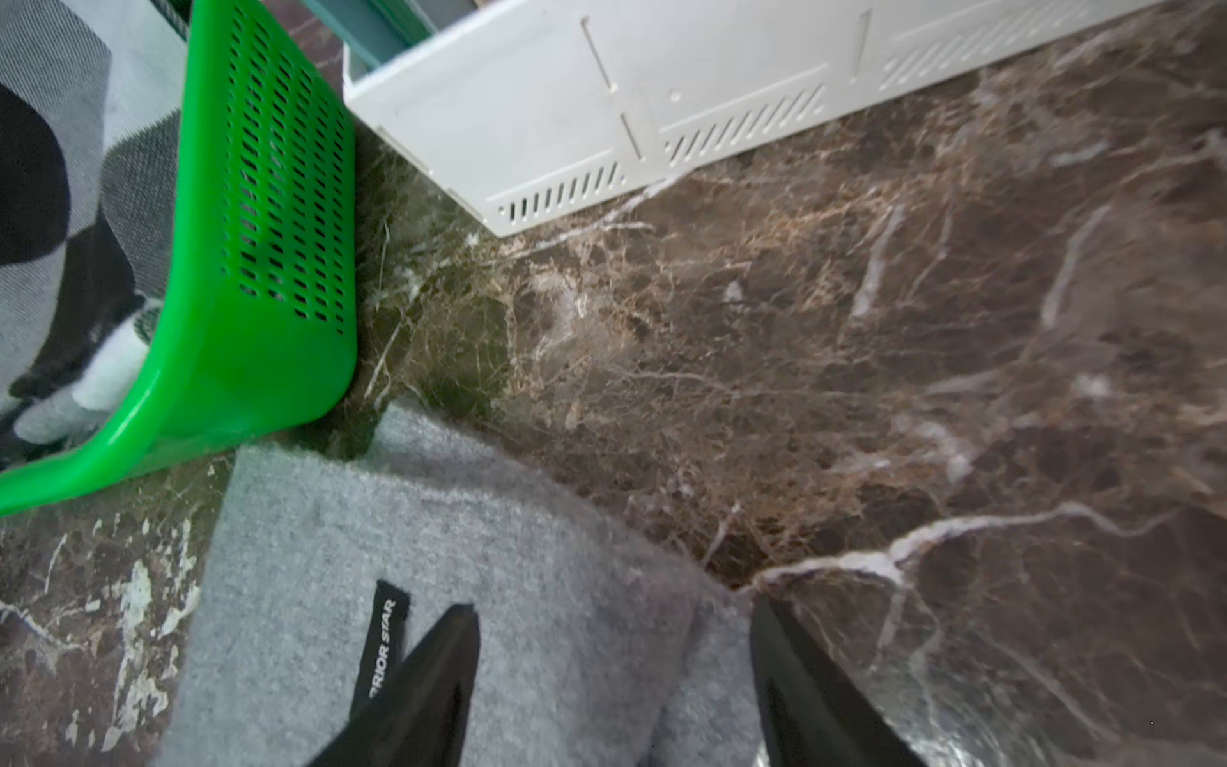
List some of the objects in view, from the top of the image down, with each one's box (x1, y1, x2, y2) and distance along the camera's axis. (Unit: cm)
- green plastic basket: [0, 0, 357, 515], 17.9 cm
- white plastic basket: [344, 0, 1155, 236], 15.4 cm
- teal plastic object: [302, 0, 430, 70], 13.6 cm
- gray folded cloth: [157, 405, 761, 767], 13.6 cm

